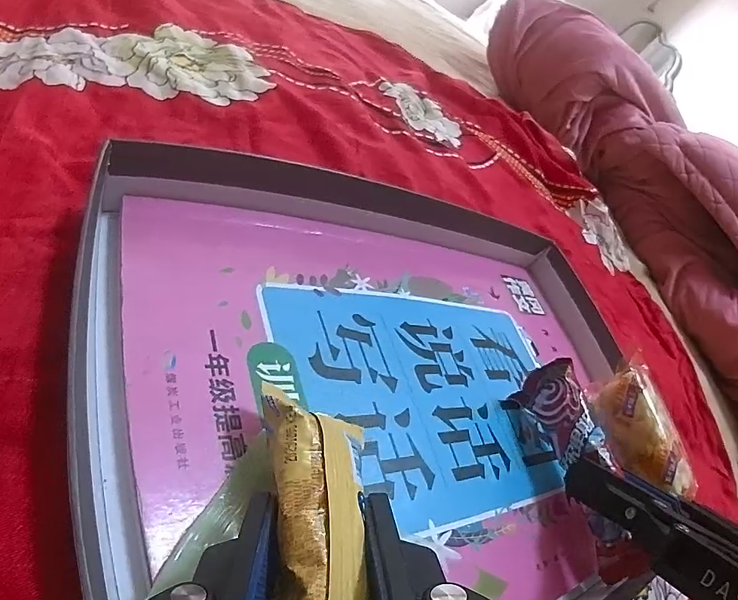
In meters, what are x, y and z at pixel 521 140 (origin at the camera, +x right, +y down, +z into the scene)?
(0.173, -0.185, 0.490)

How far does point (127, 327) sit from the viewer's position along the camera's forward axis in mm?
145

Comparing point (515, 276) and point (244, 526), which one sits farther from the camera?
point (515, 276)

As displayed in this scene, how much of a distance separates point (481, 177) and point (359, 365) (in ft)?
0.919

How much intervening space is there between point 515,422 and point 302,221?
0.479 feet

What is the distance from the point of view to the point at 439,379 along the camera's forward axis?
209 millimetres

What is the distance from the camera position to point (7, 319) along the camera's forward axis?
11.8 cm

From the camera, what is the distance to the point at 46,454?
0.338ft

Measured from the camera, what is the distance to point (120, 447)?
0.118m

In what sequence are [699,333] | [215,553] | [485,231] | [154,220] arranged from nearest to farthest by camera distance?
[215,553]
[154,220]
[485,231]
[699,333]

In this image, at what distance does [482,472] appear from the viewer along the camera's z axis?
7.32 inches

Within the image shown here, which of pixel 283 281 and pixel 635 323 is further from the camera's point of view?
pixel 635 323

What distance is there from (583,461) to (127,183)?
0.774 feet

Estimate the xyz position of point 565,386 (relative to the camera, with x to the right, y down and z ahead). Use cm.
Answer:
(9.4, 3.8, 20.5)

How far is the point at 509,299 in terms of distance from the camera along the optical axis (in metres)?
0.298

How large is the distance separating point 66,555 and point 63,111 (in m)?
0.219

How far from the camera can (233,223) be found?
20.5cm
